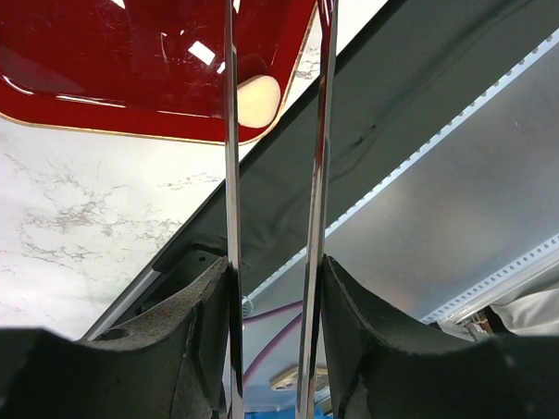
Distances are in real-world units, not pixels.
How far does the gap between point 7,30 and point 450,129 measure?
0.310 m

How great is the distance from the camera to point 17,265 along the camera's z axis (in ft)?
0.957

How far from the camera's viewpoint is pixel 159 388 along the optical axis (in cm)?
5.6

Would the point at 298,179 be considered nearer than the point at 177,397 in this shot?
No

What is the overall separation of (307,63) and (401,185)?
16.3 cm

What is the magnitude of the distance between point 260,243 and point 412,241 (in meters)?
0.190

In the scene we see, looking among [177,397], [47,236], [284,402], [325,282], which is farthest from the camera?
[284,402]

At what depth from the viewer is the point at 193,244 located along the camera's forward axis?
1.079 ft

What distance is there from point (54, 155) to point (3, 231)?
3.28 inches

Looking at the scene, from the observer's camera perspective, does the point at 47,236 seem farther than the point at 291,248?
No

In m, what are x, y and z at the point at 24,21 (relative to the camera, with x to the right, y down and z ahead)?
(-0.126, -0.093, 0.178)

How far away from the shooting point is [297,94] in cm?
25.1

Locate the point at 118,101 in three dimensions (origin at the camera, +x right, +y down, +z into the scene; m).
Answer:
(-0.097, -0.065, 0.218)

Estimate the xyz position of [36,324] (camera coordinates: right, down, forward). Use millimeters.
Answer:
(-240, 113, 352)

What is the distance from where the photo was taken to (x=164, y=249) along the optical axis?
1.068 feet

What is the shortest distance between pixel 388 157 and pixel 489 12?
0.399ft

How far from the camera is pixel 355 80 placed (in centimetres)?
25.2

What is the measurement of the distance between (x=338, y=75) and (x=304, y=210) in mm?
126

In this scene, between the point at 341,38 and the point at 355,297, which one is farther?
the point at 341,38

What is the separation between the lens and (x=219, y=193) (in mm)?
297

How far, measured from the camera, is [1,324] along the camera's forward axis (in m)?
0.338

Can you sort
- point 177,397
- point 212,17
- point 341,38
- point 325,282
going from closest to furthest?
point 177,397 → point 325,282 → point 212,17 → point 341,38

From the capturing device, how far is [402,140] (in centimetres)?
30.2
